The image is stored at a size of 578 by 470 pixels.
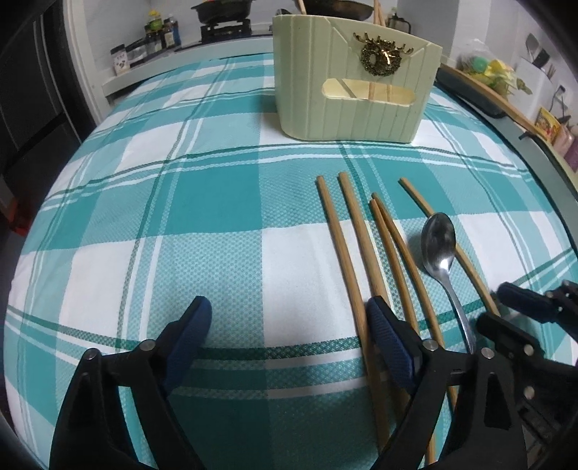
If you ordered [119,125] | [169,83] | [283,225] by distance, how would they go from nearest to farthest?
[283,225], [119,125], [169,83]

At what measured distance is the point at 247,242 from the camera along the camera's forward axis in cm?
14.0

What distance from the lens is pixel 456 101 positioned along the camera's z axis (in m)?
0.366

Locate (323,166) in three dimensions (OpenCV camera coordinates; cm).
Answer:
(3.0, -6.1, 18.0)

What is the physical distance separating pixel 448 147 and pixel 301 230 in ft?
0.783

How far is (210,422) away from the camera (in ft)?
0.265

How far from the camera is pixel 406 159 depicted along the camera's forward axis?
7.56 inches

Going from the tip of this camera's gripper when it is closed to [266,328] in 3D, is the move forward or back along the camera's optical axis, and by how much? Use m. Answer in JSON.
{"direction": "back", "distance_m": 0.019}

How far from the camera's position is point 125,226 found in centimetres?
14.8

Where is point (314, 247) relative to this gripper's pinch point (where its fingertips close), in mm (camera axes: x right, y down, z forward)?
(17, -30, 7)

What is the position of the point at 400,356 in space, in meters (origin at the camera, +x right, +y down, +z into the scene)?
(0.044, 0.045, 0.069)

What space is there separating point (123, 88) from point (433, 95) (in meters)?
0.867

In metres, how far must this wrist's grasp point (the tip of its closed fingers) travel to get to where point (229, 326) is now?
0.038

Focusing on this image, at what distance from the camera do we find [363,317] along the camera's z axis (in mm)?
110

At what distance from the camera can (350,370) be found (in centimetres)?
9.7

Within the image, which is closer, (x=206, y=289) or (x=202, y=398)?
(x=202, y=398)

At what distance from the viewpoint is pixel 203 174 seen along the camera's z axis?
0.178m

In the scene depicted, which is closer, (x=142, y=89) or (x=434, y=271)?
(x=434, y=271)

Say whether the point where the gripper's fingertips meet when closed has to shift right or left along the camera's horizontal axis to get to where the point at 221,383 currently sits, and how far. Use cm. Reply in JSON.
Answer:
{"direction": "left", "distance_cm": 3.3}

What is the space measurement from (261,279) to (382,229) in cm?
8.6

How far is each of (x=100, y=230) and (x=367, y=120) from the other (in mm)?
269

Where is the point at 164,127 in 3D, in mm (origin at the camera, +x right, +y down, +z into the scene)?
(-162, -148, 235)

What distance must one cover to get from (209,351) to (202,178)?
0.446ft

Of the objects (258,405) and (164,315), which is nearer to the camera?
(258,405)

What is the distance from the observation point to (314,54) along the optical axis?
0.422 feet

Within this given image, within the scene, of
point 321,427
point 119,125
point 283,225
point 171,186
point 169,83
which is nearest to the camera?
point 321,427

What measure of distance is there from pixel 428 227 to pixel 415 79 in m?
0.148
